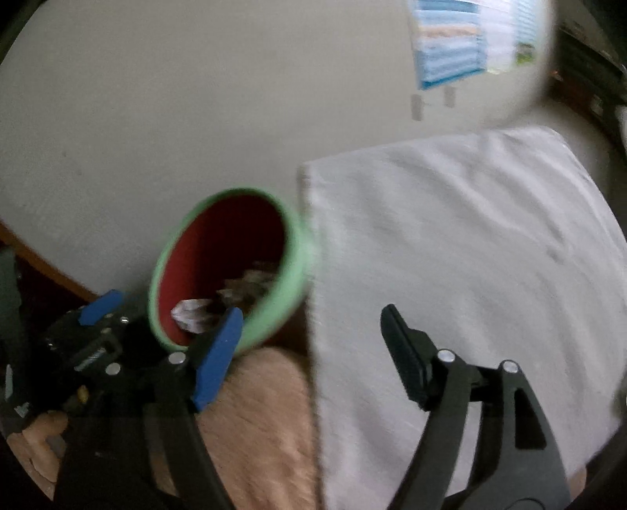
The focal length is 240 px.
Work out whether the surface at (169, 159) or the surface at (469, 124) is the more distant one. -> the surface at (469, 124)
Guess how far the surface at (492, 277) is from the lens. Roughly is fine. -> 20cm
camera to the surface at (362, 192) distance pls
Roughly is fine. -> 31cm
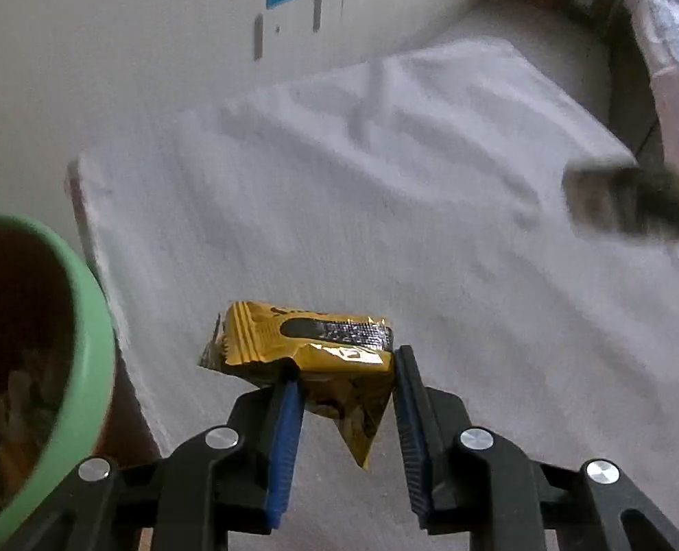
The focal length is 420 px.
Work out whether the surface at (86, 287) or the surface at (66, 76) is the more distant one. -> the surface at (66, 76)
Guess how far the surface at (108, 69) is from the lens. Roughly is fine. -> 42cm
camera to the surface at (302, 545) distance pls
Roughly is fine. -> 19cm
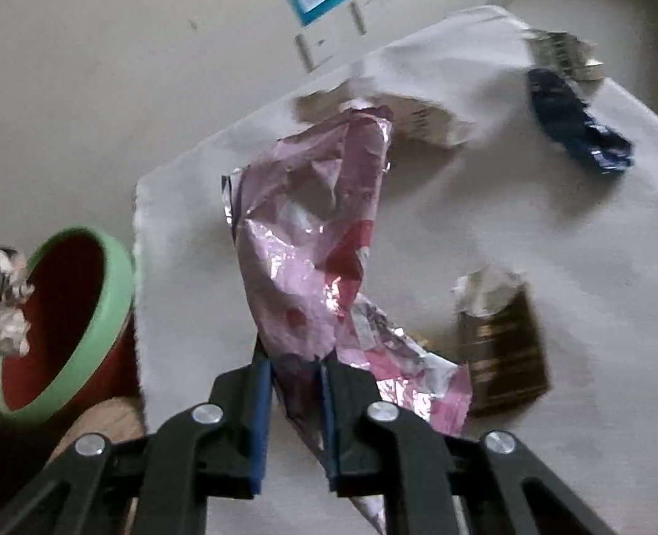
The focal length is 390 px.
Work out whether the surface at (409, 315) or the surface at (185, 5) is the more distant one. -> the surface at (185, 5)
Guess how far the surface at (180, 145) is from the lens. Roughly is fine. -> 60cm
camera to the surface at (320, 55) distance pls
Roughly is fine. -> 72cm
